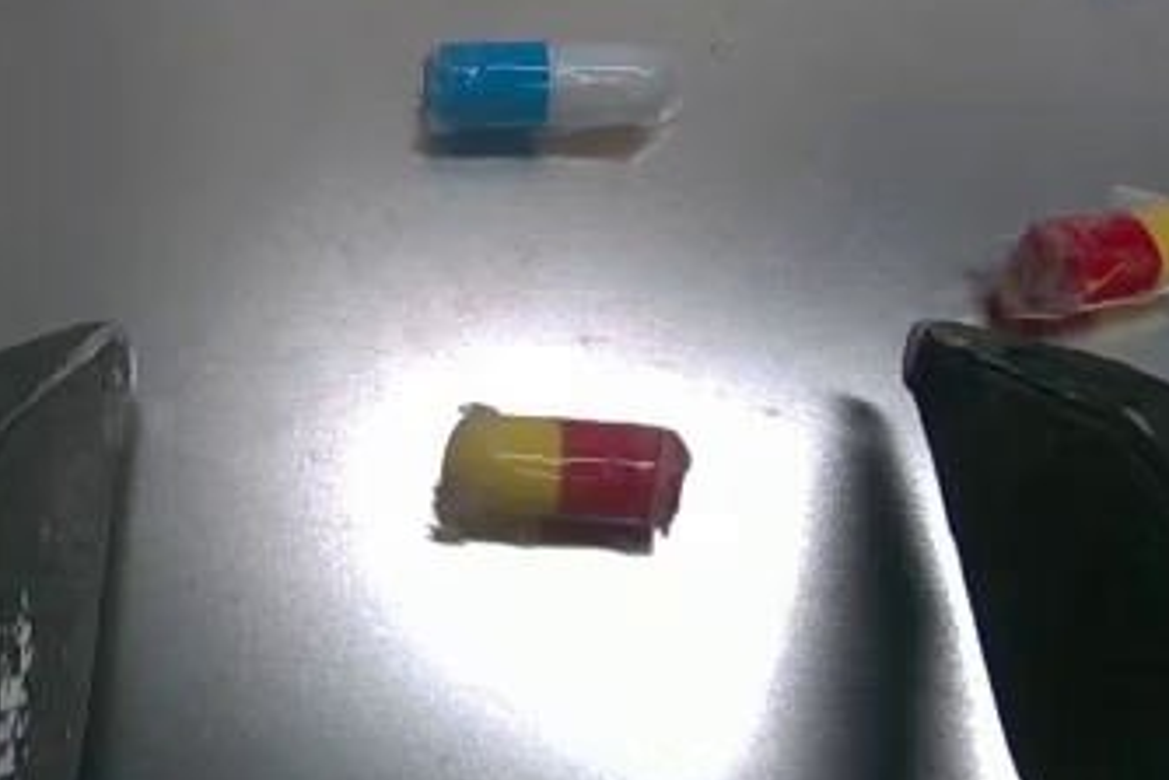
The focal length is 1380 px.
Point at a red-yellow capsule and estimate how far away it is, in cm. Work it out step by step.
Location: (561, 466)
Endpoints: (440, 472), (681, 486)
Size in pixels = √((681 - 440)² + (486 - 472)²) = 241 px
Real size ≈ 1.8 cm
Depth = focal length × real size / size in pixels = 1380 × 1.8 / 241 = 10.3 cm
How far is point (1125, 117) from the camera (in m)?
0.121
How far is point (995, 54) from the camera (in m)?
0.124
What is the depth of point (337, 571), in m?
0.103
